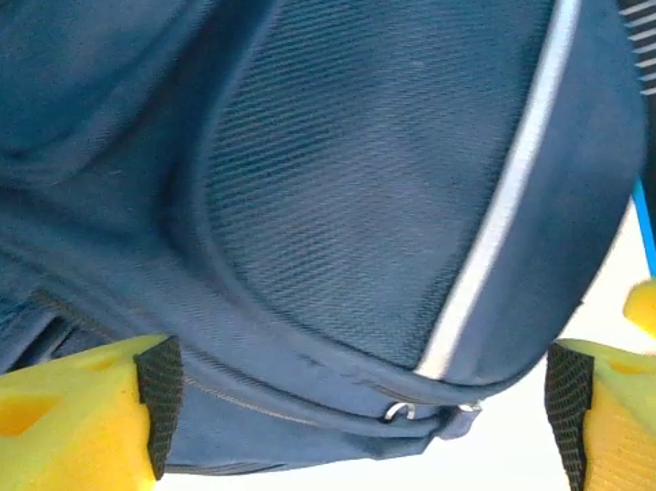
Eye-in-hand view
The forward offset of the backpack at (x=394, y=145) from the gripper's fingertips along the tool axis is 0.087 m.
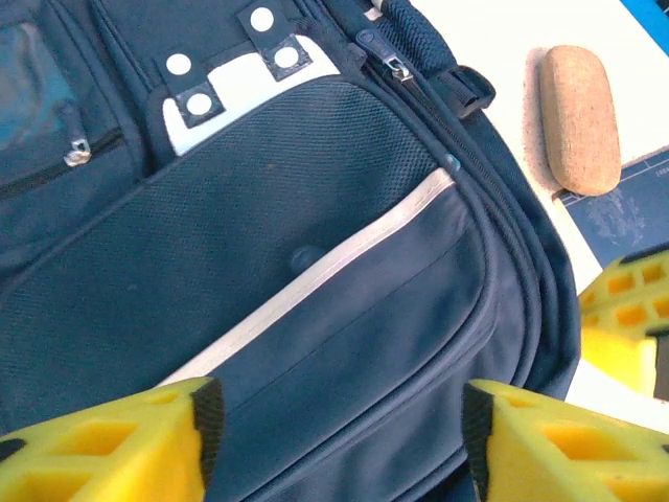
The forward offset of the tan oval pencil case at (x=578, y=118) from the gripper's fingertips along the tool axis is 0.314 m.
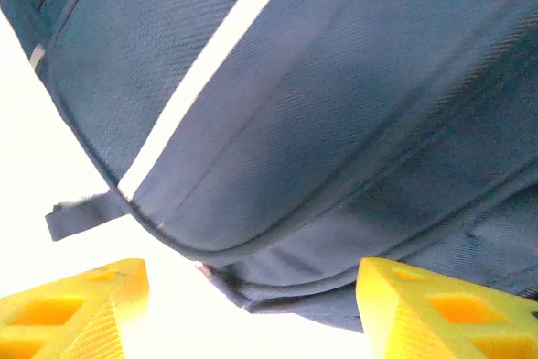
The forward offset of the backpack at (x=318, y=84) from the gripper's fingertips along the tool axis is 0.037 m.
